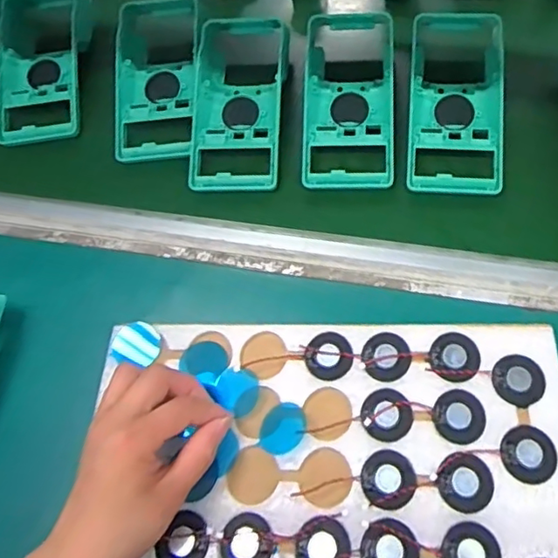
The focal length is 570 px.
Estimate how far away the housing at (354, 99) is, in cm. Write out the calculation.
Opposite edges: (347, 13), (347, 189)
Actual size ≈ 16.4 cm
Size in the image = 189 - 13 = 176 px
Distance = focal length × actual size / size in the image = 570 × 16.4 / 176 = 53.1 cm
